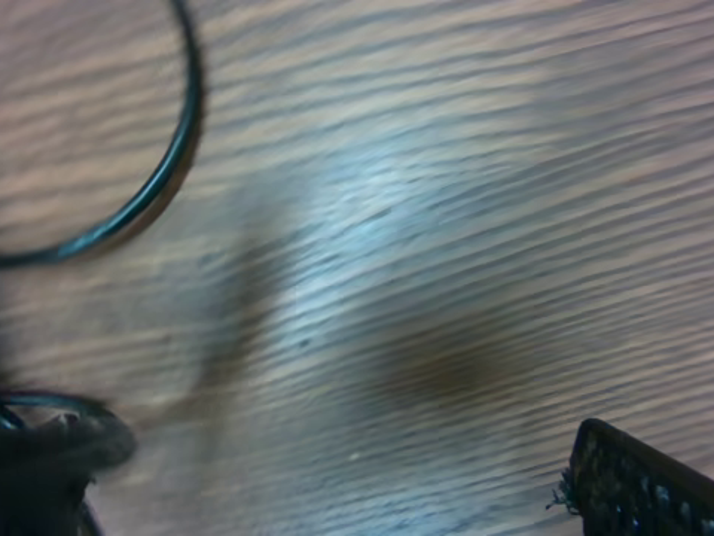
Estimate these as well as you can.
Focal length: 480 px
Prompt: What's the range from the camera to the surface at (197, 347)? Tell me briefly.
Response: Along the camera's viewing axis, the surface at (197, 347) is 5.8 in out.

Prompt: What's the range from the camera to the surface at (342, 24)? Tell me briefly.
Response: Along the camera's viewing axis, the surface at (342, 24) is 5.9 in out.

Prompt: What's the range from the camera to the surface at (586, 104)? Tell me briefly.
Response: Along the camera's viewing axis, the surface at (586, 104) is 5.7 in out.

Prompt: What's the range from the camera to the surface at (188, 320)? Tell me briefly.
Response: Along the camera's viewing axis, the surface at (188, 320) is 5.8 in out.

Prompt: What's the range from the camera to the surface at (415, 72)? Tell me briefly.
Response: Along the camera's viewing axis, the surface at (415, 72) is 5.8 in out.

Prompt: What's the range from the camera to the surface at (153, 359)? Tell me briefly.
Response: Along the camera's viewing axis, the surface at (153, 359) is 5.8 in out.

